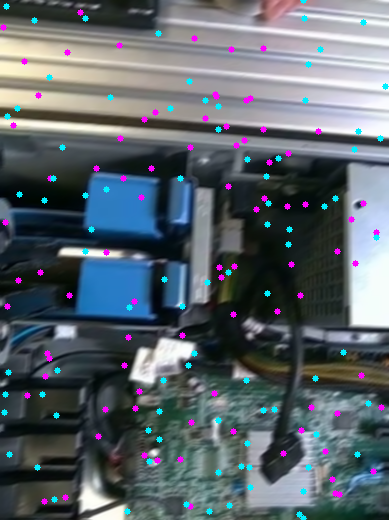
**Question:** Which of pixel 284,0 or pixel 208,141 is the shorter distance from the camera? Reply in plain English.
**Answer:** Between pixel 208,141 and pixel 284,0, the nearer to the camera turns out to be pixel 208,141.

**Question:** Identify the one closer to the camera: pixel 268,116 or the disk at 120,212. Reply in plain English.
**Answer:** Of pixel 268,116 and the disk at 120,212, the one in front from the camera's view is the disk at 120,212.

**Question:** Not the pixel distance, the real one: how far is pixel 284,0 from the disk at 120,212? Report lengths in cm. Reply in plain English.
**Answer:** As the crow flies, pixel 284,0 to the disk at 120,212 is 26 cm.

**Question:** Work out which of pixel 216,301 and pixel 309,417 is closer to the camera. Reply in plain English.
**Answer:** Of the two, pixel 216,301 and pixel 309,417, the one nearest the camera is pixel 216,301.

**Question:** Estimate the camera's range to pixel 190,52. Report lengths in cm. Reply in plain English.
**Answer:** The image puts pixel 190,52 at a depth of 36 cm.

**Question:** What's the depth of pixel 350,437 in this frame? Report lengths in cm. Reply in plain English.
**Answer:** Relative to the camera, pixel 350,437 sits at a depth of 31 cm.

